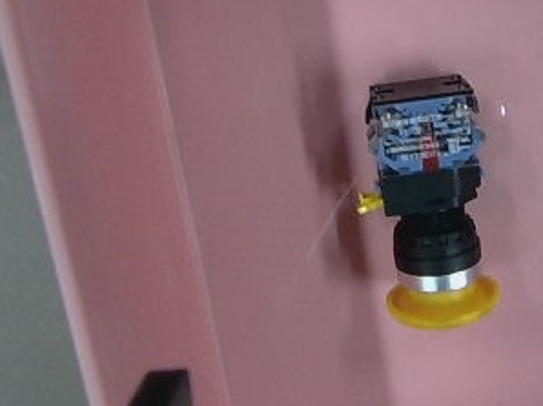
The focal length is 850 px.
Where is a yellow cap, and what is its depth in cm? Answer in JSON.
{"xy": [440, 310], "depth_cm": 27.1}
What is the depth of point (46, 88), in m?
0.191
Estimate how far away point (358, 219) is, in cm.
29.5
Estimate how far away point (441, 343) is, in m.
0.309
